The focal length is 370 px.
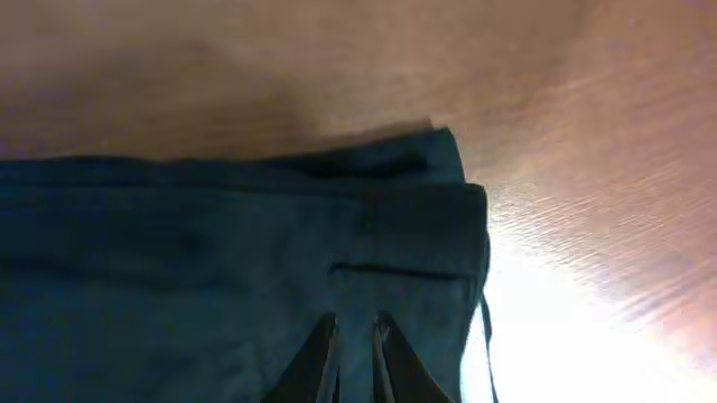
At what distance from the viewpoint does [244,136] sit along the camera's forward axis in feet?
0.572

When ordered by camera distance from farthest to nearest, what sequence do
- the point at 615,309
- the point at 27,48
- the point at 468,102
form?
1. the point at 615,309
2. the point at 468,102
3. the point at 27,48

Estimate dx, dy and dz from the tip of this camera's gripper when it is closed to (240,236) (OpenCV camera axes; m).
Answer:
(-0.057, -0.017, 0.080)

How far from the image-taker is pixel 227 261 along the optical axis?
6.88 inches

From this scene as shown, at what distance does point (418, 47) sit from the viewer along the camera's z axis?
19.7 centimetres

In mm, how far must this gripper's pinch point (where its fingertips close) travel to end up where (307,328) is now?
102

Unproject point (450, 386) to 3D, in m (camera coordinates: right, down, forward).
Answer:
(0.054, 0.109, 0.214)

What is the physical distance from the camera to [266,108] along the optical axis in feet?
0.578

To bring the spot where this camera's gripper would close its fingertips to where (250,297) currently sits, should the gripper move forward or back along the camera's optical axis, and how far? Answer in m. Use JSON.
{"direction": "forward", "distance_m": 0.084}

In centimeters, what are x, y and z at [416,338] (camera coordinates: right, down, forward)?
(3.2, 7.7, 20.5)

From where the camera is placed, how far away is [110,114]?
157mm

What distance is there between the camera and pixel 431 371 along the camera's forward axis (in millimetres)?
210

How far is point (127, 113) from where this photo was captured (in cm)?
15.9

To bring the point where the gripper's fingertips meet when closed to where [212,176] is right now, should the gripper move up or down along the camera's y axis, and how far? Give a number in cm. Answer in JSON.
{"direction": "up", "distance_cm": 4.6}

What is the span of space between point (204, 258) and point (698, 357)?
0.366m

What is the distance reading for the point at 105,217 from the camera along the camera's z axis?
0.524ft

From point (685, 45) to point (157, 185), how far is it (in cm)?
35.1

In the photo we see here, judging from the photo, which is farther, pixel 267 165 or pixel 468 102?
pixel 468 102

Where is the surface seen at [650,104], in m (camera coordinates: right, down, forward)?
(0.202, -0.068, 0.250)

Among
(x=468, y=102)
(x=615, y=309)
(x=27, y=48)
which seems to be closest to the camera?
(x=27, y=48)

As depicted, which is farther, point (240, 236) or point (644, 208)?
point (644, 208)

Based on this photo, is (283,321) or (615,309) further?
(615,309)

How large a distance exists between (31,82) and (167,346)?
12.8cm

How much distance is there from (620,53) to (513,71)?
87 millimetres

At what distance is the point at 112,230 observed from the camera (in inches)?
6.33

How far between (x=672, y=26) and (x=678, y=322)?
0.708ft

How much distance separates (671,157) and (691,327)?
0.436 ft
